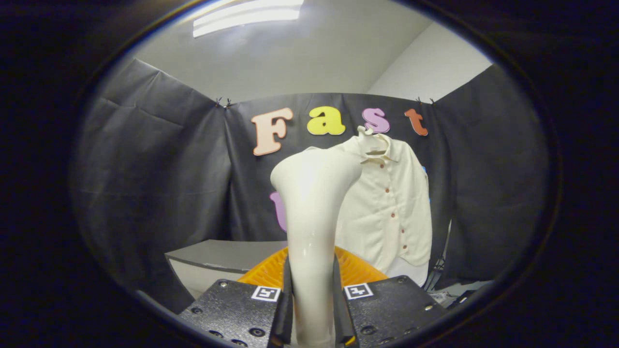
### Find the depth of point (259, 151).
85.2 cm

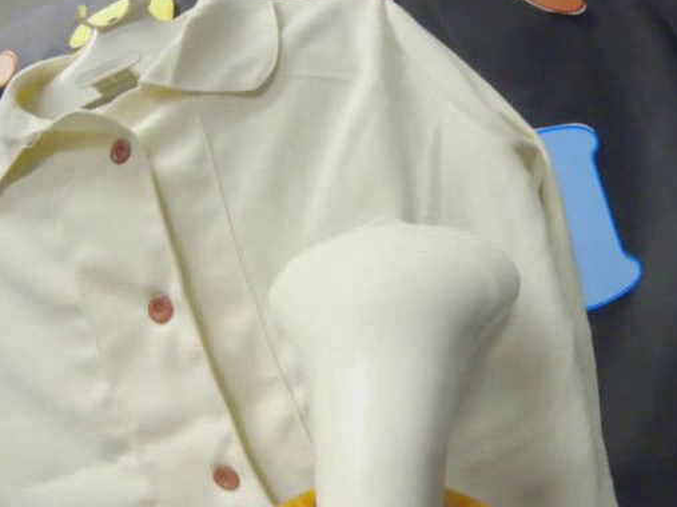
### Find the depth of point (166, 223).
20.5 cm

